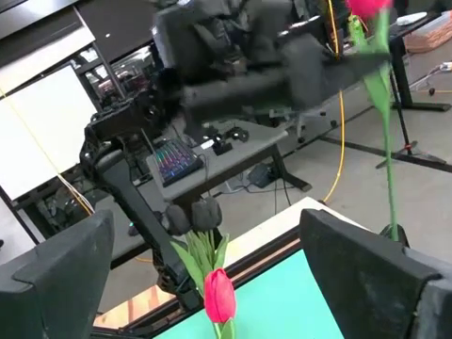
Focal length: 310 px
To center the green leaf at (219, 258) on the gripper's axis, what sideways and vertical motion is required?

Right: 3.4 centimeters / down: 19.2 centimeters.

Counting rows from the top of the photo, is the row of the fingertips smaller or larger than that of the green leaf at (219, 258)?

Smaller.

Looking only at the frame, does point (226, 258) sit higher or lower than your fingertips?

Lower.

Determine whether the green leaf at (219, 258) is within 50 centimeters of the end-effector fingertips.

Yes.

